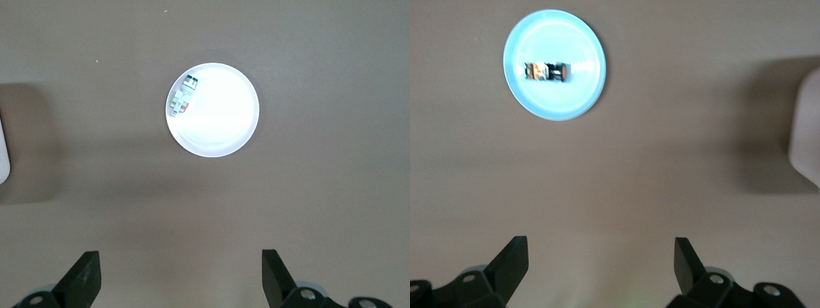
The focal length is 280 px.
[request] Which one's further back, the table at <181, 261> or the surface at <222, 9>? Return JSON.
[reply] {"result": "table at <181, 261>"}
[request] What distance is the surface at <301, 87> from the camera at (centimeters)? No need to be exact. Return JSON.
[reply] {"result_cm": 55}
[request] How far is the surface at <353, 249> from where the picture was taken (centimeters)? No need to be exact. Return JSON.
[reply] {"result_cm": 61}
